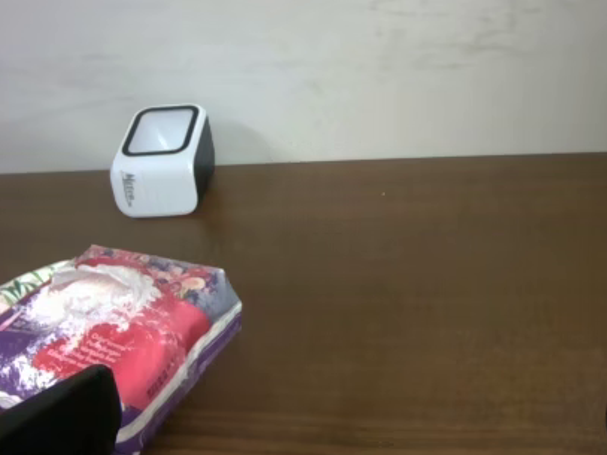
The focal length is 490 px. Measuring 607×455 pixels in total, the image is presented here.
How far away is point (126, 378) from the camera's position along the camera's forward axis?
10.53 inches

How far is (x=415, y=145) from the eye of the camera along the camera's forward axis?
0.609 metres

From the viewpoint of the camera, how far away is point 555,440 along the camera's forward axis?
0.257 m

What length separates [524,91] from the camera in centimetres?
55.5

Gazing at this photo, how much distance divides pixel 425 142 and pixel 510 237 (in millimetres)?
212

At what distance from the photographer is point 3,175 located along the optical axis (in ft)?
2.315

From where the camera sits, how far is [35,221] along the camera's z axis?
0.569 metres

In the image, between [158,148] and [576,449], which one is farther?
[158,148]

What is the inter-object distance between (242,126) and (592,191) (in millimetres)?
424

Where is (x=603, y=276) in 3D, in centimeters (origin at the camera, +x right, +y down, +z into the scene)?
(24.4, 4.0, 36.9)

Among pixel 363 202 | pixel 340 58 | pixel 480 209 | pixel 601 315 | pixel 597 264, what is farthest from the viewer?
pixel 340 58

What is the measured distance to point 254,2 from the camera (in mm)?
550

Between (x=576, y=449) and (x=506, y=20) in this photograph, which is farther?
(x=506, y=20)

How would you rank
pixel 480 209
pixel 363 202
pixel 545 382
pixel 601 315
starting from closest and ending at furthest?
1. pixel 545 382
2. pixel 601 315
3. pixel 480 209
4. pixel 363 202

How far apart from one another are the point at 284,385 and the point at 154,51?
45.1cm

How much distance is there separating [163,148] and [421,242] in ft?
0.962

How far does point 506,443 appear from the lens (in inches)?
10.21

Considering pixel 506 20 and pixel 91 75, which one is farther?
pixel 91 75

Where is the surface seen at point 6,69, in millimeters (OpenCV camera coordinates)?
(-366, -197, 636)

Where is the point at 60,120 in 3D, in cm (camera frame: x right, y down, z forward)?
(-31.4, -14.1, 66.3)

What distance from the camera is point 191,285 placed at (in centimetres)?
32.7

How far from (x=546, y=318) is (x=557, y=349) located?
3.1cm

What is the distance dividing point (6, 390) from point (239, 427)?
127 millimetres
